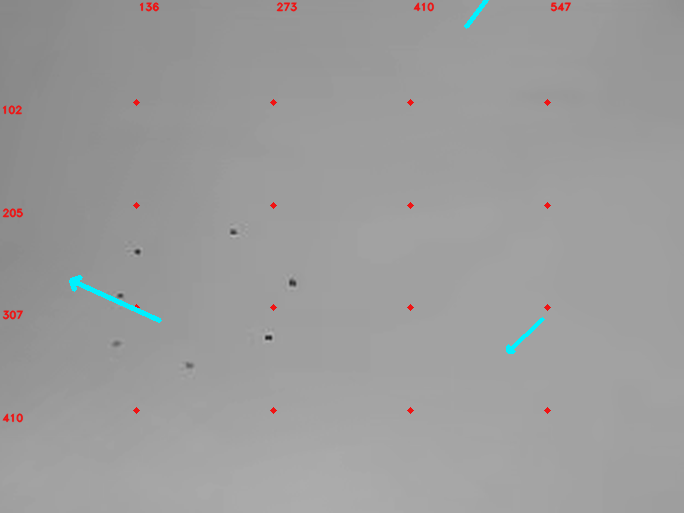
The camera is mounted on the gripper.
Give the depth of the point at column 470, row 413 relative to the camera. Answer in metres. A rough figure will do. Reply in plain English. The point at column 470, row 413 appears at a camera distance of 0.45 m.
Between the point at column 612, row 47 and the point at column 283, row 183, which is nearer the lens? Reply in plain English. In the comparison between the point at column 283, row 183 and the point at column 612, row 47, the closer to the camera is the point at column 283, row 183.
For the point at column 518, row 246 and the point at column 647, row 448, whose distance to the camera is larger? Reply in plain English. Ranking the point at column 518, row 246 and the point at column 647, row 448 by depth, the farther comes out as the point at column 518, row 246.
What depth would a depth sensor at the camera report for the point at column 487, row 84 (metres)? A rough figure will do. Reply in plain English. Looking through the camera, the point at column 487, row 84 is about 0.63 m away.
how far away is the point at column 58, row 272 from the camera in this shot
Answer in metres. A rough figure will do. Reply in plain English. The point at column 58, row 272 appears at a camera distance of 0.50 m.
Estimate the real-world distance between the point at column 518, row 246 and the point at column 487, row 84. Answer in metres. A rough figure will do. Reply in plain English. Taking depth into account, the point at column 518, row 246 and the point at column 487, row 84 are 0.13 m apart.
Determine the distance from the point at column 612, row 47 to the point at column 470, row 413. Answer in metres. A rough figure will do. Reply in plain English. From the point at column 612, row 47 to the point at column 470, row 413 it is 0.30 m.
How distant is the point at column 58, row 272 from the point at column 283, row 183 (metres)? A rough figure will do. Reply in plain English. As the crow flies, the point at column 283, row 183 to the point at column 58, row 272 is 0.12 m.
